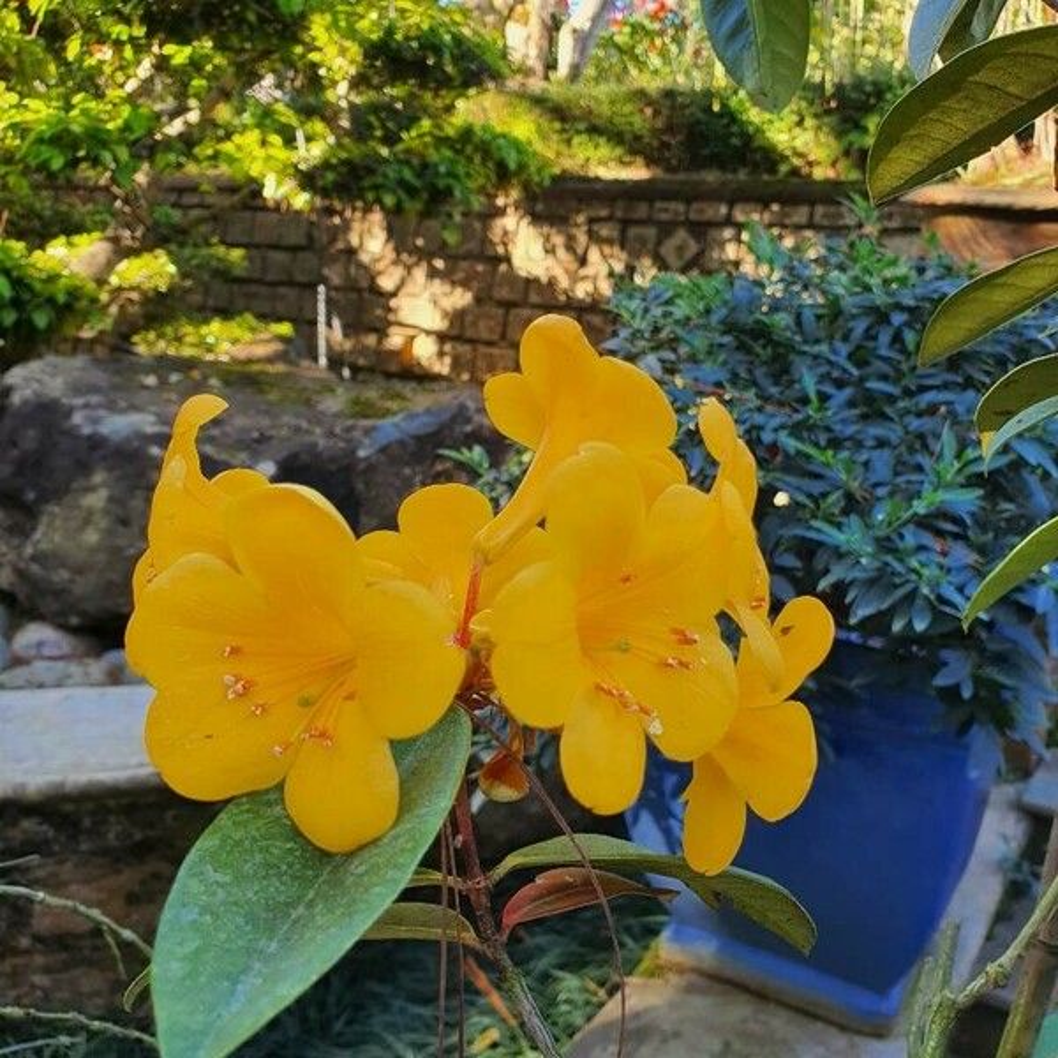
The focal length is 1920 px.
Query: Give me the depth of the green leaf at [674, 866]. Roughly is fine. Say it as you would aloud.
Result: forty-three centimetres
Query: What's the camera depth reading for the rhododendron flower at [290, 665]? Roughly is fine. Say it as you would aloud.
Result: thirty-nine centimetres
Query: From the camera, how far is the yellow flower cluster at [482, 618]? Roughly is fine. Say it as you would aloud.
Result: thirty-nine centimetres
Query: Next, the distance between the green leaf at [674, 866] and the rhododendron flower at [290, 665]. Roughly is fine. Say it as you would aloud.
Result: ten centimetres
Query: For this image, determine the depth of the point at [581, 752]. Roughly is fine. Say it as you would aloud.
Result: thirty-eight centimetres
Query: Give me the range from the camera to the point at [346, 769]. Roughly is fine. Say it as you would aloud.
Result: thirty-eight centimetres
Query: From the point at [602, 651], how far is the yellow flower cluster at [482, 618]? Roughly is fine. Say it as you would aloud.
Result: three centimetres
